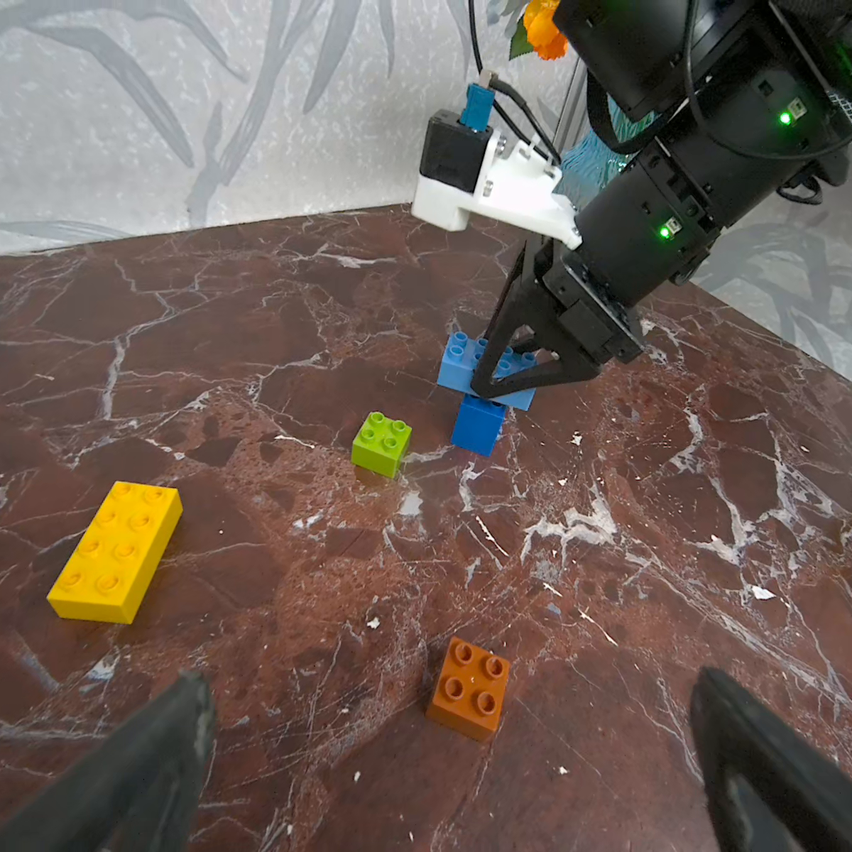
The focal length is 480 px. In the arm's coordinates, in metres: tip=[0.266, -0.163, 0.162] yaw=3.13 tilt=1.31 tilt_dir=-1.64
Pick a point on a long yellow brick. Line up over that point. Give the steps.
Long yellow brick: at (116, 549)
Going straight down, the gripper lands at: (376, 843)
Offset right in the picture ~ -0.141 m
Offset up in the picture ~ 0.099 m
Picture right, in the arm's axes = (cos(yaw), sin(yaw)) = (cos(3.13), sin(3.13)) = (-1.000, 0.012)
Picture up, in the arm's axes = (-sin(yaw), cos(yaw)) = (-0.012, -1.000)
Move = offset right * picture right + offset up * picture up = -0.141 * (-1.000, 0.012) + 0.099 * (-0.012, -1.000) = (0.140, -0.101) m
Target = tip + move = (0.266, -0.163) + (0.140, -0.101) = (0.406, -0.264) m
Length of the move = sqrt(0.140**2 + (-0.101)**2) = 0.173 m
Lined up to begin with (within 0.02 m)? 0.173 >= 0.02, so no
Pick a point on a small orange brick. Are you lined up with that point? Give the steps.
Small orange brick: at (468, 689)
Going straight down, the gripper lands at: (376, 843)
Offset right in the picture ~ 0.036 m
Offset up in the picture ~ 0.052 m
Picture right, in the arm's axes = (cos(yaw), sin(yaw)) = (cos(3.13), sin(3.13)) = (-1.000, 0.012)
Picture up, in the arm's axes = (-sin(yaw), cos(yaw)) = (-0.012, -1.000)
Move = offset right * picture right + offset up * picture up = 0.036 * (-1.000, 0.012) + 0.052 * (-0.012, -1.000) = (-0.037, -0.052) m
Target = tip + move = (0.266, -0.163) + (-0.037, -0.052) = (0.229, -0.215) m
Length of the move = sqrt((-0.037)**2 + (-0.052)**2) = 0.064 m
Lined up (within 0.02 m)? 0.064 >= 0.02, so no
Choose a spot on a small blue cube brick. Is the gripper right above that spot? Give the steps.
Small blue cube brick: at (478, 427)
Going straight down, the gripper lands at: (376, 843)
Offset right in the picture ~ 0.046 m
Offset up in the picture ~ 0.217 m
Picture right, in the arm's axes = (cos(yaw), sin(yaw)) = (cos(3.13), sin(3.13)) = (-1.000, 0.012)
Picture up, in the arm's axes = (-sin(yaw), cos(yaw)) = (-0.012, -1.000)
Move = offset right * picture right + offset up * picture up = 0.046 * (-1.000, 0.012) + 0.217 * (-0.012, -1.000) = (-0.049, -0.216) m
Target = tip + move = (0.266, -0.163) + (-0.049, -0.216) = (0.217, -0.379) m
Length of the move = sqrt((-0.049)**2 + (-0.216)**2) = 0.221 m
Lined up (within 0.02 m)? 0.221 >= 0.02, so no
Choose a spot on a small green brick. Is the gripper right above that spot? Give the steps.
Small green brick: at (380, 443)
Going straight down, the gripper lands at: (376, 843)
Offset right in the picture ~ -0.020 m
Offset up in the picture ~ 0.193 m
Picture right, in the arm's axes = (cos(yaw), sin(yaw)) = (cos(3.13), sin(3.13)) = (-1.000, 0.012)
Picture up, in the arm's axes = (-sin(yaw), cos(yaw)) = (-0.012, -1.000)
Move = offset right * picture right + offset up * picture up = -0.020 * (-1.000, 0.012) + 0.193 * (-0.012, -1.000) = (0.018, -0.193) m
Target = tip + move = (0.266, -0.163) + (0.018, -0.193) = (0.284, -0.356) m
Length of the move = sqrt(0.018**2 + (-0.193)**2) = 0.194 m
Lined up (within 0.02 m)? 0.194 >= 0.02, so no
